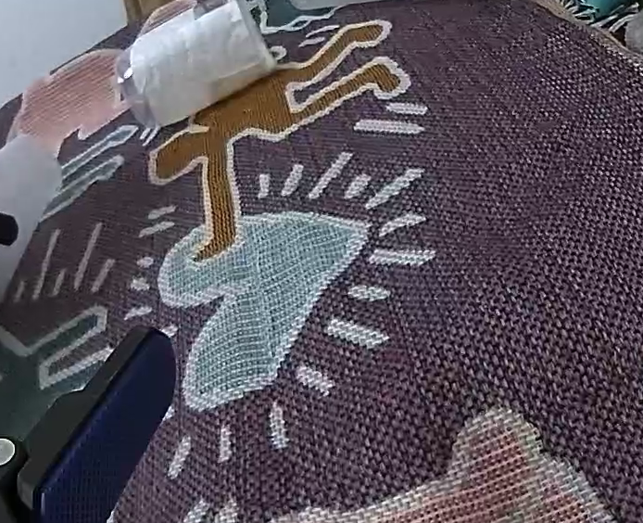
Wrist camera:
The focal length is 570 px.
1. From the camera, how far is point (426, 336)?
7.8 inches
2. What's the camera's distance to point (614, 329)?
6.6 inches
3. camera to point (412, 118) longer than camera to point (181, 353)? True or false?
True
